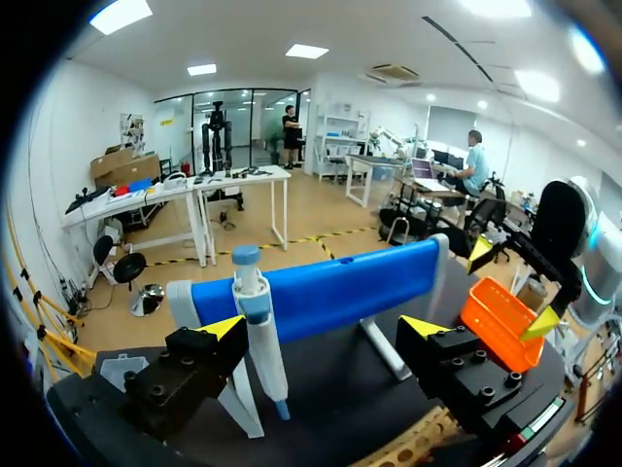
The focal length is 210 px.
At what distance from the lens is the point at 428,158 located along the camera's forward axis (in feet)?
8.635

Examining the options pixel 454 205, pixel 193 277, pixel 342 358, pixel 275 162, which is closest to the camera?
pixel 342 358

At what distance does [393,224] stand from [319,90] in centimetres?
400.5

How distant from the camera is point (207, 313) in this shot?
0.442ft

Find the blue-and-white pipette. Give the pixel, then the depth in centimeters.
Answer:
(258, 321), 12.0 centimeters

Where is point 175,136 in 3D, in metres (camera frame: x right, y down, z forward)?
(-3.747, -2.742, 3.805)

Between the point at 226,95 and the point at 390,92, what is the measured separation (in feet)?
13.927

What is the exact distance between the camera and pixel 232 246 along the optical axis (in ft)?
6.535

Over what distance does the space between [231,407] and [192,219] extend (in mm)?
1609

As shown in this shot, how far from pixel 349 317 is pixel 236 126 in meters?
5.735

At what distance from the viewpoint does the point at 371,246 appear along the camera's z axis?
2203 mm

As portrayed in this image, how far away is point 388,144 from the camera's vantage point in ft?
11.314

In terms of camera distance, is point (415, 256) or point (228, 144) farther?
point (228, 144)

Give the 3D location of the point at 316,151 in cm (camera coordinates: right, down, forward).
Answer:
(-10.1, -209.6, 439.3)

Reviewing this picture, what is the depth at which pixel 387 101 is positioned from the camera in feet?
13.931

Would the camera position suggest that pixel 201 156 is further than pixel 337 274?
Yes

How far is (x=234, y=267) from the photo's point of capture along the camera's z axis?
173.1 cm

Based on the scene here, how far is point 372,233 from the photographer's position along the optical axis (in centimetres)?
247.7
